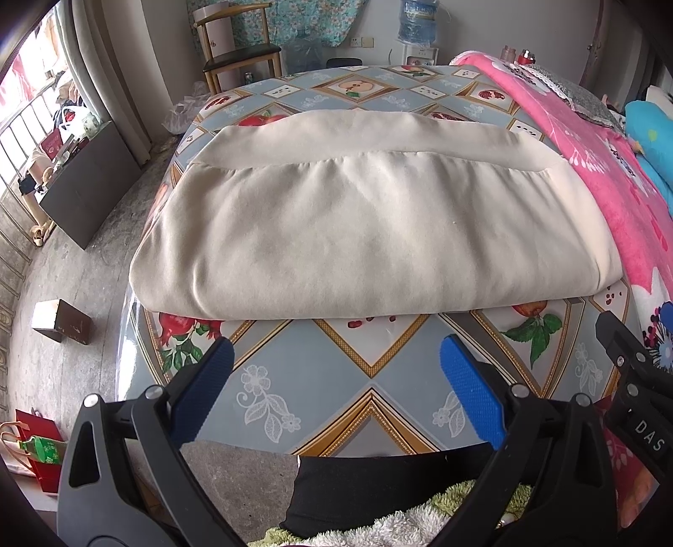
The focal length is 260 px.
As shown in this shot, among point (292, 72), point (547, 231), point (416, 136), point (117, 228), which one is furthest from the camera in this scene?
point (292, 72)

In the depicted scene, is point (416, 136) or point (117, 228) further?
point (117, 228)

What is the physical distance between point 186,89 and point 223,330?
1.770 m

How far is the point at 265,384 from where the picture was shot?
6.59 inches

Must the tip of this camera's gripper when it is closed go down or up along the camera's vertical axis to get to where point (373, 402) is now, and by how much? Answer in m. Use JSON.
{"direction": "down", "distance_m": 0.058}

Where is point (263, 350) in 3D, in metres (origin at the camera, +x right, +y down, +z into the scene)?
(-0.055, 0.061, 0.179)

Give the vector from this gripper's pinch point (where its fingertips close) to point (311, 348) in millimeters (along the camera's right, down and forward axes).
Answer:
(-18, 23, 48)

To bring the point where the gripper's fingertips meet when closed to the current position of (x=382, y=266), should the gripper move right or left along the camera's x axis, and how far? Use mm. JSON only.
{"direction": "right", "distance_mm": 29}

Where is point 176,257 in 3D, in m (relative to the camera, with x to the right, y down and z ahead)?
(-0.131, -0.009, 0.180)

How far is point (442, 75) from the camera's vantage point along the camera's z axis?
1.549 feet

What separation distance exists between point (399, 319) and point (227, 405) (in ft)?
0.478

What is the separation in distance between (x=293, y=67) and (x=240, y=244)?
1805 mm

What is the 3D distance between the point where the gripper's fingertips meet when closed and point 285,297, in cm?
5.1

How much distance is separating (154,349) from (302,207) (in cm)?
18.3

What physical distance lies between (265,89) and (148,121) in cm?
140.0

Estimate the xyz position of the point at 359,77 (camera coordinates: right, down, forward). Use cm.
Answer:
(4.8, -41.0, 44.6)

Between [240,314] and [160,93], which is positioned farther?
[160,93]

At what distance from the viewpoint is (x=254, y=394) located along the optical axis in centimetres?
16.4

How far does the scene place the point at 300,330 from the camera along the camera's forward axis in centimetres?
18.6

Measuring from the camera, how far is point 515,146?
261 mm

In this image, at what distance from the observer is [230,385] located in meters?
0.167

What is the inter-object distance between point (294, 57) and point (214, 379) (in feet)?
6.203

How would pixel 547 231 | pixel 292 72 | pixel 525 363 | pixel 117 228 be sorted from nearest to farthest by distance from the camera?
pixel 525 363, pixel 547 231, pixel 117 228, pixel 292 72

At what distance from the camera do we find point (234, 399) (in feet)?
0.534

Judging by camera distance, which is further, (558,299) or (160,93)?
(160,93)

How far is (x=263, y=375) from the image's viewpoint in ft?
0.561

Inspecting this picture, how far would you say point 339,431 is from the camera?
153 millimetres
